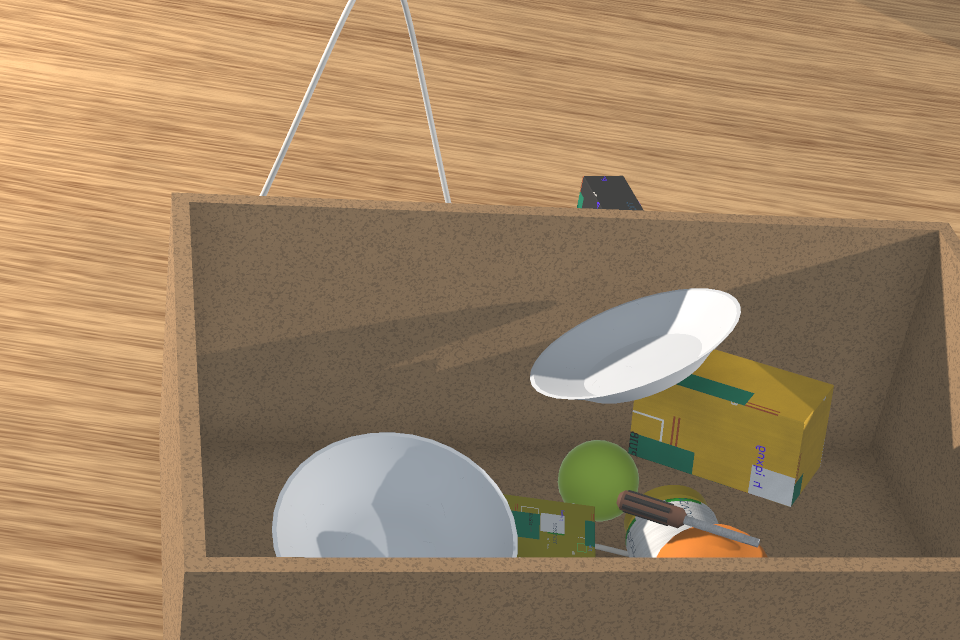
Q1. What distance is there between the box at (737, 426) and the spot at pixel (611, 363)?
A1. 0.11 m

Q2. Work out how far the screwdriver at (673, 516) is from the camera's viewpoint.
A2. 1.23 m

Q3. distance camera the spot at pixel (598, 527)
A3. 1.45 m

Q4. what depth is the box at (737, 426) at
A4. 1.35 m

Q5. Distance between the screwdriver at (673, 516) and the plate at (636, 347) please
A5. 0.20 m

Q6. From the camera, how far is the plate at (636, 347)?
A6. 1.40 m

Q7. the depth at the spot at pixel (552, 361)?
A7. 1.40 m

